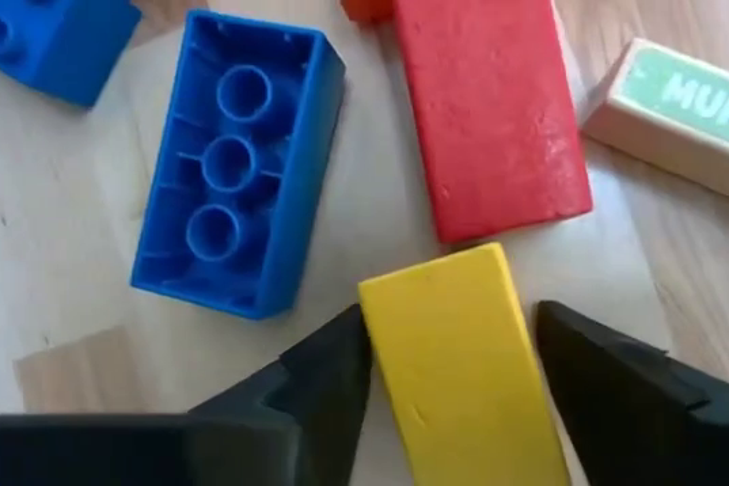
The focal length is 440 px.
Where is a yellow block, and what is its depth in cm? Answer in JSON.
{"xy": [445, 323], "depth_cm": 8.0}
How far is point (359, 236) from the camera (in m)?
0.114
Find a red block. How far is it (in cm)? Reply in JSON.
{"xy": [482, 49], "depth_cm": 8.0}
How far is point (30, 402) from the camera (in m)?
0.126
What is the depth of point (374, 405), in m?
0.114
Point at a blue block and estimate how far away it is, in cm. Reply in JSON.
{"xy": [258, 88], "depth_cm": 9.8}
